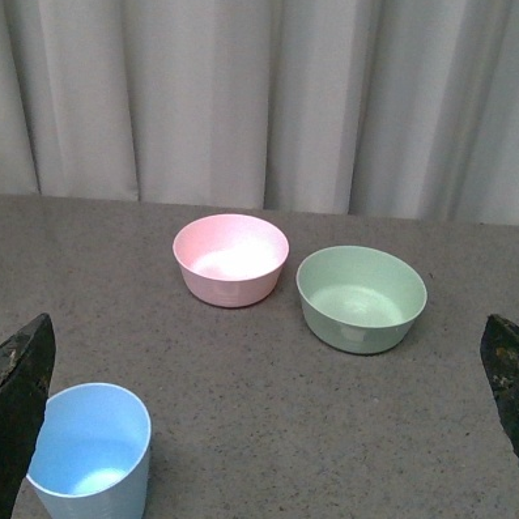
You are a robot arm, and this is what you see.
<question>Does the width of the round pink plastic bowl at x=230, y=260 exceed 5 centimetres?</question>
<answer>Yes.</answer>
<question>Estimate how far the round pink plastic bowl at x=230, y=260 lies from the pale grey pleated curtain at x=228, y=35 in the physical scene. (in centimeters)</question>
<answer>24.9</answer>
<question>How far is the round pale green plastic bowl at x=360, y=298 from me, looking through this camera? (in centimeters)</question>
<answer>52.7</answer>
